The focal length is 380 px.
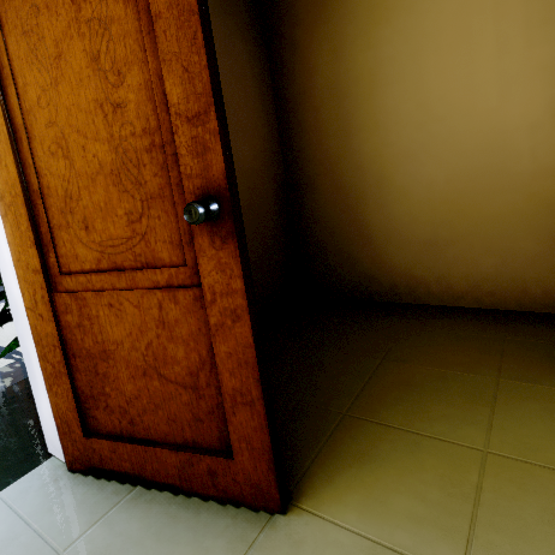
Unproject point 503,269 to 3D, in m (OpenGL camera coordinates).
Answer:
(1.38, 0.07, -2.50)

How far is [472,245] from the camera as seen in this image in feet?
8.34

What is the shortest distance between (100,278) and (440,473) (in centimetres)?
133

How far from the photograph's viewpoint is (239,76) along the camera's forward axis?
2556 mm

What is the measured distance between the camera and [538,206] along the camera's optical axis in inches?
90.3

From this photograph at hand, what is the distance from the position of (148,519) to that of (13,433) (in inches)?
41.7

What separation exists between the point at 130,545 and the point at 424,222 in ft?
7.67

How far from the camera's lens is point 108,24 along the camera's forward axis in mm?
1021

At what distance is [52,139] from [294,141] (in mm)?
2048

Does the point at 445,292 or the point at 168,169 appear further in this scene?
the point at 445,292

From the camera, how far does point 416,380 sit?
6.40ft

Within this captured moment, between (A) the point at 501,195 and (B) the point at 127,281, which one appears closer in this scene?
(B) the point at 127,281

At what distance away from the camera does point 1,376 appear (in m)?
3.06

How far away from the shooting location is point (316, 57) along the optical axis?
2643 mm

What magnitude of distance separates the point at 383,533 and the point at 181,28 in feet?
5.01

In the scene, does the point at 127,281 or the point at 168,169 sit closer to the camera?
the point at 168,169

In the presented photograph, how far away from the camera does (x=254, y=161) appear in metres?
2.73

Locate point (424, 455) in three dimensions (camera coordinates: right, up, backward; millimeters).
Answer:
(514, -621, -1495)

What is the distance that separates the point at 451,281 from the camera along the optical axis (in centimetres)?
268

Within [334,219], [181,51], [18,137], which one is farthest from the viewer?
[334,219]

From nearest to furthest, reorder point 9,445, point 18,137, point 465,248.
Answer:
point 18,137, point 9,445, point 465,248

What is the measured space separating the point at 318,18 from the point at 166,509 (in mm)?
2938

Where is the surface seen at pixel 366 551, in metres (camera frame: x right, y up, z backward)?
(0.24, -0.75, -1.18)
